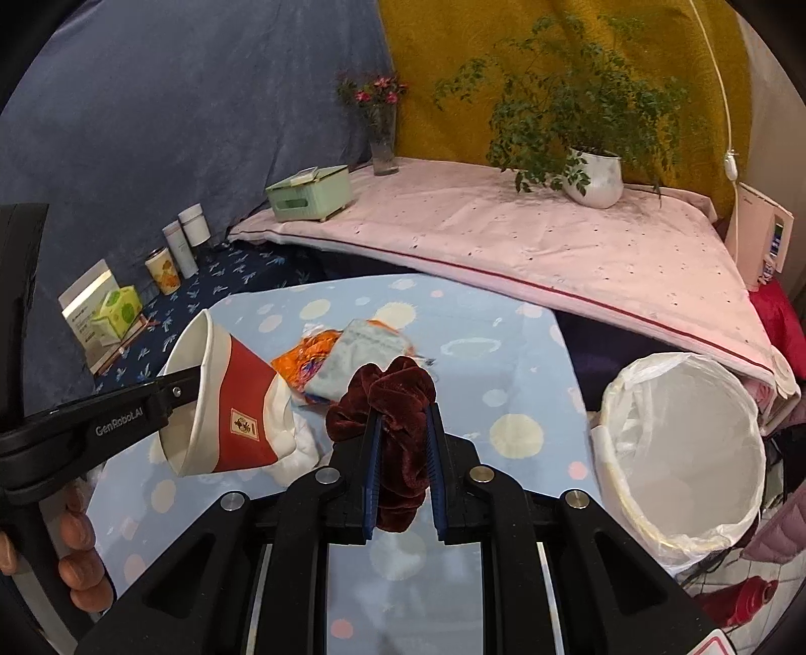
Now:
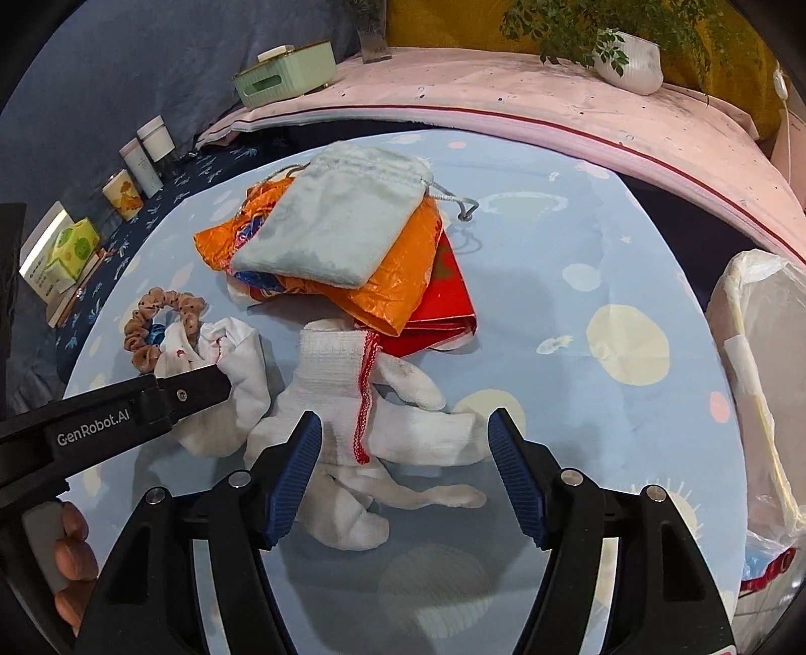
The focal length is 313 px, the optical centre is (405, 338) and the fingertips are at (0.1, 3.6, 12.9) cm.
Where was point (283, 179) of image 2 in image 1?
[325, 337]
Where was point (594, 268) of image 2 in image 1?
[504, 391]
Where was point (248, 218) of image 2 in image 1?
[307, 359]
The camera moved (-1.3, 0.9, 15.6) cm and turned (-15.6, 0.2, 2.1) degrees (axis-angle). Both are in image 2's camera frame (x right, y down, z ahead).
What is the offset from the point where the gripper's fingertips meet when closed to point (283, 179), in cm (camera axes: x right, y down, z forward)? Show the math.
Match in image 1: (325, 337)
Lens distortion: too large to triangulate
Depth by eye: about 16.5 cm
Right of the camera: about -7.5 cm
Down from the camera: about -9.9 cm
From the fingertips = (right, down, depth) - fingertips = (-7.5, -9.9, 16.5) - (0.1, 3.6, 12.9) = (-7.6, -13.5, 3.6) cm
Would the fingertips close on that exact spot? no
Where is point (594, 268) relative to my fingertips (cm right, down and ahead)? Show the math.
Match in image 1: (504, 391)
Lens distortion: too large to triangulate
Depth by eye: about 16.6 cm
Right of the camera: about 11.8 cm
Down from the camera: about -4.4 cm
From the fingertips = (right, down, depth) - fingertips = (11.8, -4.4, 16.6) - (0.1, 3.6, 12.9) = (11.7, -8.0, 3.7) cm
Would the fingertips close on that exact spot? no
